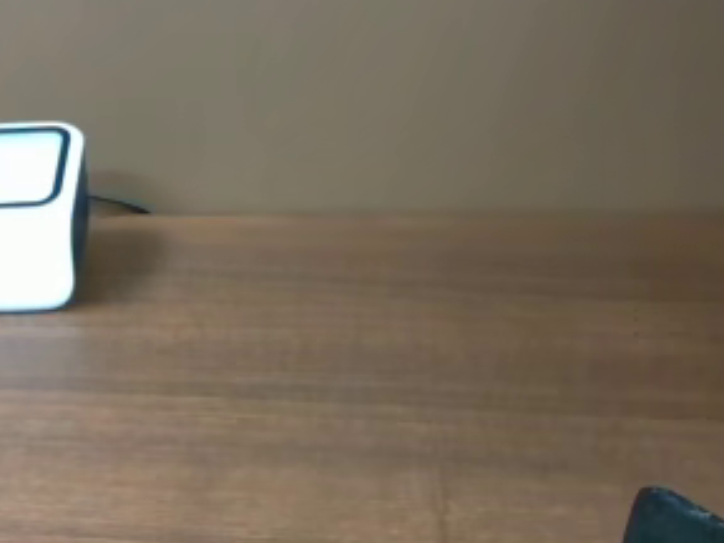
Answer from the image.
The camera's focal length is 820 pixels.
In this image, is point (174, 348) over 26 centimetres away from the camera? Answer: yes
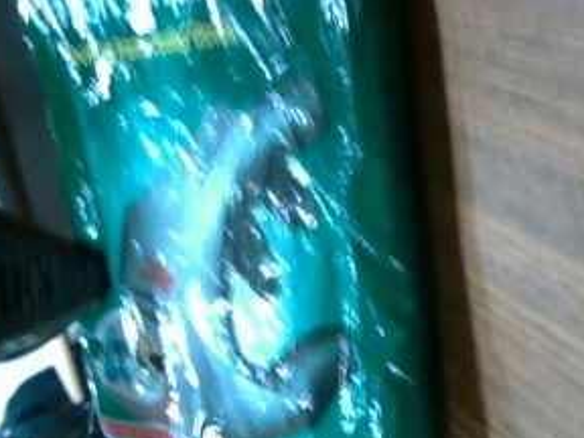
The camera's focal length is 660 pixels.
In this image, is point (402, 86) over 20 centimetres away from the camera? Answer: no
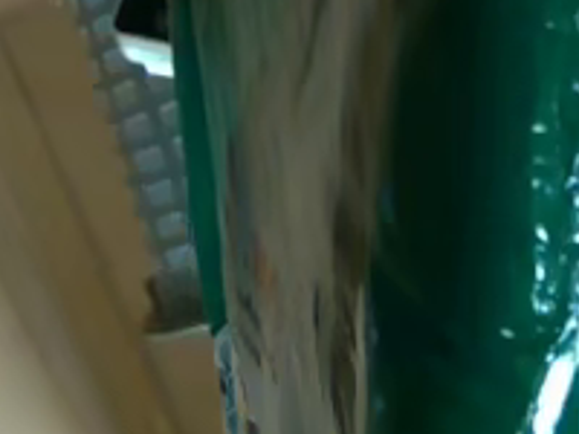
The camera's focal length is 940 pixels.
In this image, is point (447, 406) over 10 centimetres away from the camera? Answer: no
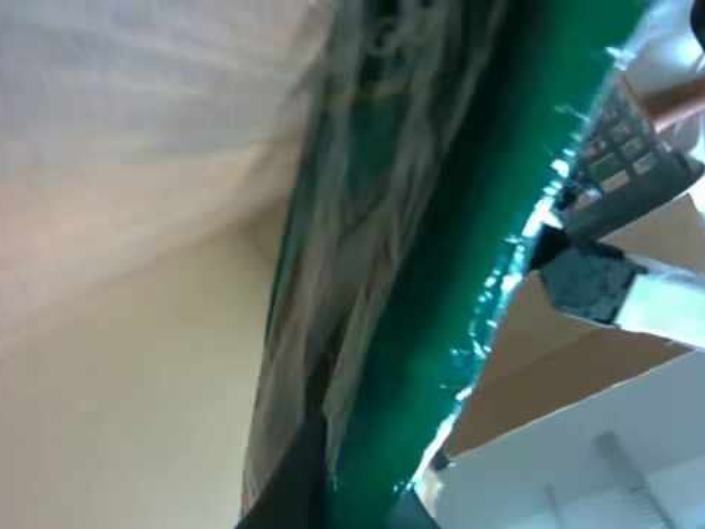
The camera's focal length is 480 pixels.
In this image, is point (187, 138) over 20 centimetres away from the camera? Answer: yes
